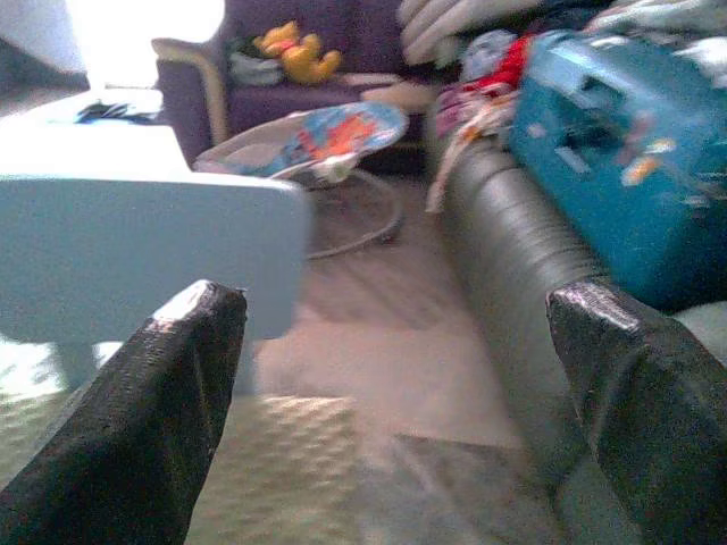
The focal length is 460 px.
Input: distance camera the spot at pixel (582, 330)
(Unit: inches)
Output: Approximately 3.5 in.
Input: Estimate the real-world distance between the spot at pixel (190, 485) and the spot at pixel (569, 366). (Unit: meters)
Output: About 0.075 m, straight-line.
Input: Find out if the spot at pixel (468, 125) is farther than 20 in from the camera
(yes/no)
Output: Yes
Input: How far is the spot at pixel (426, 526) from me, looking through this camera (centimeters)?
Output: It's about 84.7 cm away.
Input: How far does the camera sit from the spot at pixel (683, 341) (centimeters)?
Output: The camera is 7.2 cm from the spot at pixel (683, 341).
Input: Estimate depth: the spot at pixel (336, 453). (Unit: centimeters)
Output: 51.6 cm.
